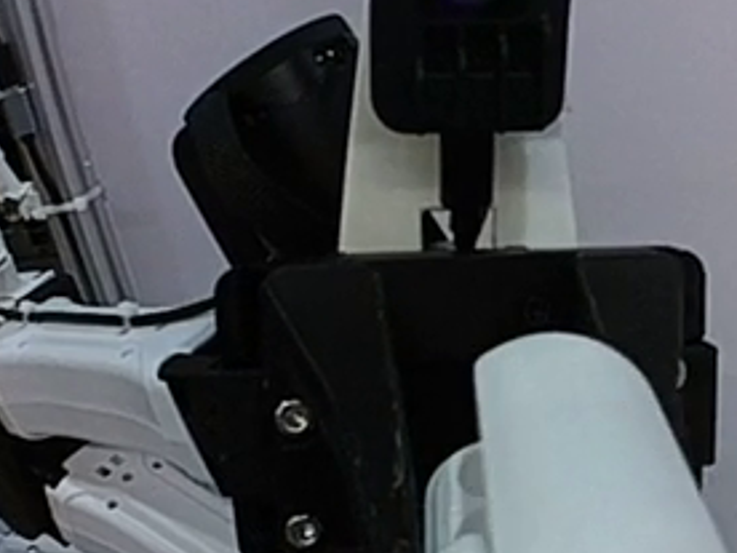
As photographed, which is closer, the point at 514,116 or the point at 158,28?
the point at 514,116

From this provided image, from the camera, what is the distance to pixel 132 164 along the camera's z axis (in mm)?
579

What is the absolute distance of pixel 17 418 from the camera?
442 mm

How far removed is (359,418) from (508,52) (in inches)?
2.71

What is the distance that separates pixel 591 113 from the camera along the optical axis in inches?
18.61

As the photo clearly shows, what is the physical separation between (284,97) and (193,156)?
44mm

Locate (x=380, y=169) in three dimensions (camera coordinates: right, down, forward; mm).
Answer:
(2, -22, 189)

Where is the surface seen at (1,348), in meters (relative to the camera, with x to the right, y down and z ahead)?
(-0.183, 0.033, 0.428)

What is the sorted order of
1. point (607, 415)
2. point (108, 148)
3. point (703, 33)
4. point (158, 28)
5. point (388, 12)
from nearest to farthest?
point (607, 415) → point (388, 12) → point (703, 33) → point (158, 28) → point (108, 148)

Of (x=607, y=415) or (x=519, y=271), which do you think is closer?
(x=607, y=415)

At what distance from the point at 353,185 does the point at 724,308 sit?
369 millimetres

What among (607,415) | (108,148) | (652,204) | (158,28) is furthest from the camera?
(108,148)

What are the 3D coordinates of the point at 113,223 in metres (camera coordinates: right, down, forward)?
(-0.173, -0.036, 0.604)

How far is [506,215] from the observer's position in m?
0.184

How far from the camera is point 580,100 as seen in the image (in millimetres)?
471

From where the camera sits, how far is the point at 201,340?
13.36 inches

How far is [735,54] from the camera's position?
0.433 meters

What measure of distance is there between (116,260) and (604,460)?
0.564 metres

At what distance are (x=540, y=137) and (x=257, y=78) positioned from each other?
9.4cm

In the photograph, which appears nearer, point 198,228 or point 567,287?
point 567,287

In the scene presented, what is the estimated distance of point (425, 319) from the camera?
6.58 inches

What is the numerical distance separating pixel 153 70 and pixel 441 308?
424 millimetres

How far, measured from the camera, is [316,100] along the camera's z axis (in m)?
0.243
